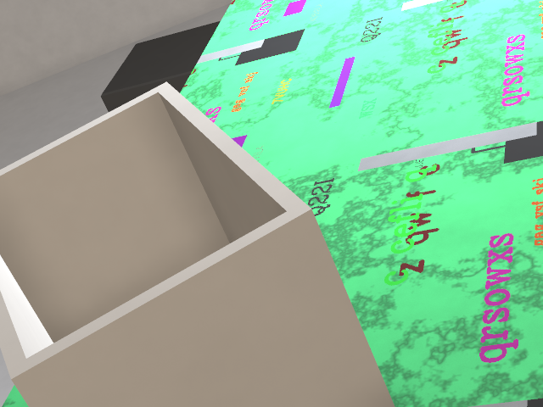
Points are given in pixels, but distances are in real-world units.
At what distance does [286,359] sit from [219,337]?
51 mm

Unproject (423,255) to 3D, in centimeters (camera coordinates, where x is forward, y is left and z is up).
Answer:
(87.5, -12.1, -4.2)

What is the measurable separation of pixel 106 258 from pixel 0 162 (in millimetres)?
2879

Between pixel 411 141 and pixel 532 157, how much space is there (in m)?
0.136

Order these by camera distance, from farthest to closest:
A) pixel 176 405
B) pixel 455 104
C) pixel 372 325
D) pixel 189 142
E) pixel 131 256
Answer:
pixel 455 104, pixel 131 256, pixel 189 142, pixel 372 325, pixel 176 405

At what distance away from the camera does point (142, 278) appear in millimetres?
958

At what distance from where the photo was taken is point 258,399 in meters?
0.692

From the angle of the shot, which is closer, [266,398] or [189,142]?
[266,398]

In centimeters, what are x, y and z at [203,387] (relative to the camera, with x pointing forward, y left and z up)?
(67.3, 4.2, -11.3)

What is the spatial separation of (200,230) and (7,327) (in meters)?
0.312

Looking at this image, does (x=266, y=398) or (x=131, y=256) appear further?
(x=131, y=256)

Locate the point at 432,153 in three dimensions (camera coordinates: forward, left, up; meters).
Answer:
(1.003, -0.147, 0.046)

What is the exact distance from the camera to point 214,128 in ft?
2.634

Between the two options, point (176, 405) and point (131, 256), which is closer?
point (176, 405)

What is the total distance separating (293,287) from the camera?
67.2 centimetres

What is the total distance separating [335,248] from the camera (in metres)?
0.931

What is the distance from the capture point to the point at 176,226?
953 millimetres

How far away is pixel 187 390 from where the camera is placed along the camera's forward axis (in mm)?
669

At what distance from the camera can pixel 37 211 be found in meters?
0.900

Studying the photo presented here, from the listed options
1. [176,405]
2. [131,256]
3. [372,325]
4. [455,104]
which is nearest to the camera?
[176,405]

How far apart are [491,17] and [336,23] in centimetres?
22.0

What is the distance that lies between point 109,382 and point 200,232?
0.328m

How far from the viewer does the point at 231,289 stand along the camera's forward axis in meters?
0.655
